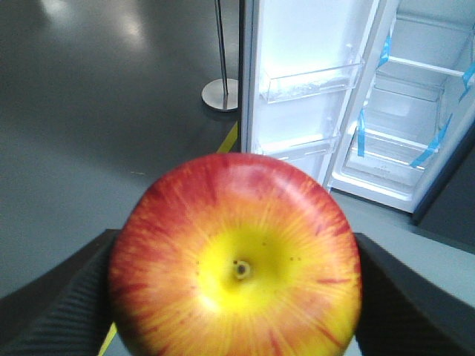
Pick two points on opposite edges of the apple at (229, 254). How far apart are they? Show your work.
Actual span ≈ 6.6 cm
Edge pixels: (111, 254), (358, 254)
Span in pixels = 358 - 111 = 247 px
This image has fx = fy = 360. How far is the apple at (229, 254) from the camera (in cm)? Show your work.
Distance from the camera = focal length × actual span / span in pixels = 360 × 6.6 / 247 = 9.6 cm
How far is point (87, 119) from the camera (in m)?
1.956
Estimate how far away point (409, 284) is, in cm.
8.6
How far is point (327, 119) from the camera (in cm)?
120.3
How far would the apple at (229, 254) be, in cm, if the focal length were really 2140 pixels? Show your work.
Distance from the camera = focal length × actual span / span in pixels = 2140 × 6.6 / 247 = 57.2 cm
